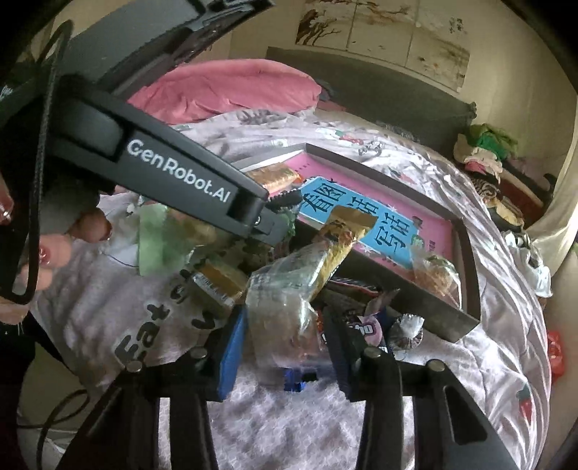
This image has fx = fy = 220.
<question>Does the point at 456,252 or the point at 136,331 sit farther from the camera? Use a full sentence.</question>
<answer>Between the point at 136,331 and the point at 456,252, the one that lies farther from the camera is the point at 456,252.</answer>
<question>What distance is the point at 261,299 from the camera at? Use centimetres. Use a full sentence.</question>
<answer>The point at 261,299 sits 10.8 cm from the camera.</answer>
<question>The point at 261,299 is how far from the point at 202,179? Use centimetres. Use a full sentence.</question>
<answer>The point at 202,179 and the point at 261,299 are 6.6 cm apart.</answer>
